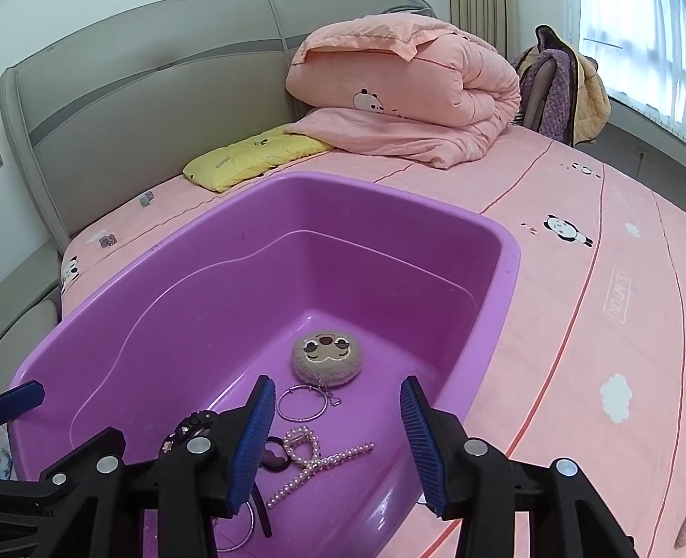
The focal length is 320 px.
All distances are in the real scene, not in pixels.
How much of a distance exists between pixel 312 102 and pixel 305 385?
0.944 metres

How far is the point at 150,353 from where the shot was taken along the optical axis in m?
0.247

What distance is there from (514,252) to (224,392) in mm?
327

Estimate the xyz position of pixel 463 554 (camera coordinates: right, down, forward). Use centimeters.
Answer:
(2.4, 5.2, 4.0)

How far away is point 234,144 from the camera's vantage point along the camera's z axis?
910mm

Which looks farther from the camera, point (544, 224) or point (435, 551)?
point (544, 224)

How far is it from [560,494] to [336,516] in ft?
0.815

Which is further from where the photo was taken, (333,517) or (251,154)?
(251,154)

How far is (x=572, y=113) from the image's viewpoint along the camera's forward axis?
1.063 metres

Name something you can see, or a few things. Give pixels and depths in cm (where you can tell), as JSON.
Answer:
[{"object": "purple plastic tub", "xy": [129, 331], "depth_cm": 22.6}, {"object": "thin silver bangle", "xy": [278, 405]}, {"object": "round plush charm", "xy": [327, 354], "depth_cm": 32.2}, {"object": "pearl strand", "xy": [304, 447]}]

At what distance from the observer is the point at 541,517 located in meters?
0.051

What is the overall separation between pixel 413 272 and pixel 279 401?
0.643ft

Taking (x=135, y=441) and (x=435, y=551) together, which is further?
(x=135, y=441)

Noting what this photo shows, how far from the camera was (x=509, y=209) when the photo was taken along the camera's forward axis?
62.4 centimetres

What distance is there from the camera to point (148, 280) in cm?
23.3

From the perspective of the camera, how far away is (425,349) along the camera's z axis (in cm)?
33.7

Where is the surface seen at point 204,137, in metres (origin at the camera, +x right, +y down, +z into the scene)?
(-0.434, -0.463, 0.873)

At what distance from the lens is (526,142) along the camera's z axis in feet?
3.388
